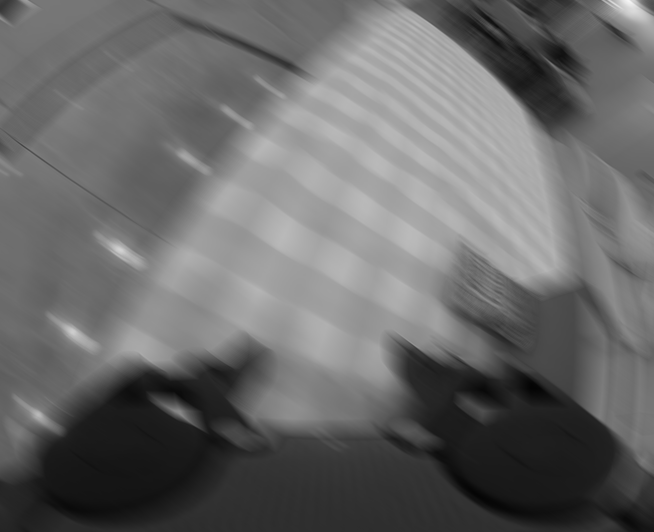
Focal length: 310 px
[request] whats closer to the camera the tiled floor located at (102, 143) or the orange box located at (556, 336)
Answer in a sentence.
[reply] It looks like the orange box is nearer.
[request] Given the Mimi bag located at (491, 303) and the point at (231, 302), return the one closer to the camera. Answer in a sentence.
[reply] The point at (231, 302) sits closer.
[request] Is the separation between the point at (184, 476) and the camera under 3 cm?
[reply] No
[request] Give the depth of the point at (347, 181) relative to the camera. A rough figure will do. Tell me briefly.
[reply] Estimated at 26 cm.
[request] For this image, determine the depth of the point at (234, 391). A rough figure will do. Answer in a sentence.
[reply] Its depth is about 10 cm.
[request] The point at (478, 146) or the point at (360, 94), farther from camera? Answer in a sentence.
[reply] That would be the point at (478, 146).
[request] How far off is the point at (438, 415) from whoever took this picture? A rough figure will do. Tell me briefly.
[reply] Depth: 6 cm.
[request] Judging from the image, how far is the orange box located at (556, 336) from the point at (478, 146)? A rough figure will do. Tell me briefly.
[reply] Around 33 cm.
